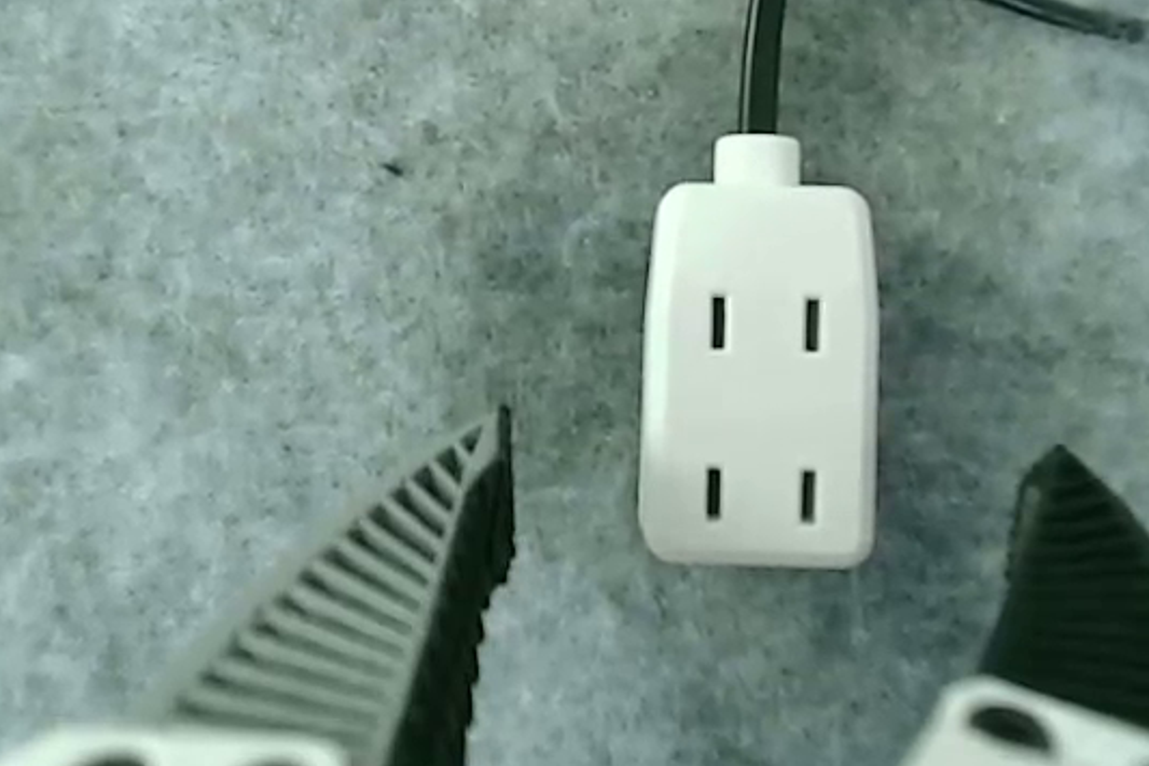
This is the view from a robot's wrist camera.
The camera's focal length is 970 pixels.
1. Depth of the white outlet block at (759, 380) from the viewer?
The white outlet block at (759, 380) sits about 11.7 centimeters away.
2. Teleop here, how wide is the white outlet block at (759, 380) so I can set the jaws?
Maybe 2.8 centimeters.
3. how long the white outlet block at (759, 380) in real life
Looks like 5.2 centimeters.
